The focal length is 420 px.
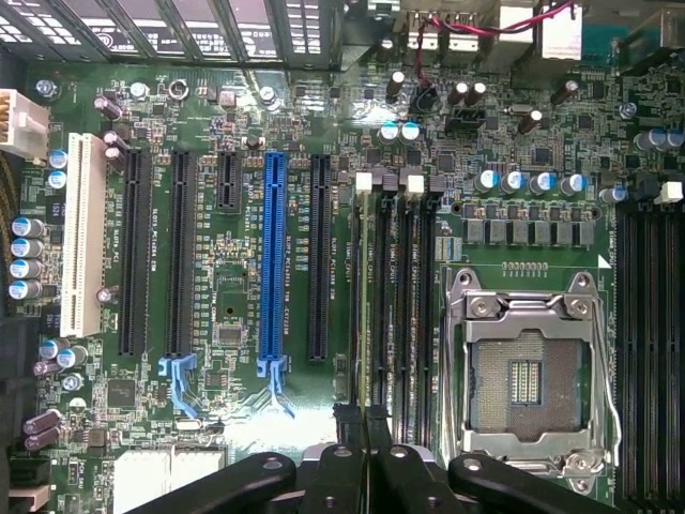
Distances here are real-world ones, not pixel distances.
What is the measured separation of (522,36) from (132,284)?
0.640ft

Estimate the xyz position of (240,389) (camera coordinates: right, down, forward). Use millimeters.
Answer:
(-46, 57, 189)

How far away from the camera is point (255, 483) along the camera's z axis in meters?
0.084

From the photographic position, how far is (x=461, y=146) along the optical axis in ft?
0.646

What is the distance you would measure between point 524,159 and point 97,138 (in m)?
0.192

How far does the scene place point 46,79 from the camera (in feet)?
0.625

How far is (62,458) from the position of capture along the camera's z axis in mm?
185

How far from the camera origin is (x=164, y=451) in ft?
0.604

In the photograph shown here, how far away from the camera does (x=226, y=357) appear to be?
0.621 ft

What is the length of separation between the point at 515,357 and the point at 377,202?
3.71 inches

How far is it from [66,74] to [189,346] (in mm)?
137

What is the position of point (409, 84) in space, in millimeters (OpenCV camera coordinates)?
(32, -83, 196)

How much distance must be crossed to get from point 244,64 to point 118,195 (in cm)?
8.3

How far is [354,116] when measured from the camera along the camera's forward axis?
195 millimetres

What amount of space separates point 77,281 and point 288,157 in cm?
10.4

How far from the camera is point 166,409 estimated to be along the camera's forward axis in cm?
18.8

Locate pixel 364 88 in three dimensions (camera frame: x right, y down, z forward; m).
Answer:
(0.011, -0.081, 0.196)

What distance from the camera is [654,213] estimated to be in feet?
0.634
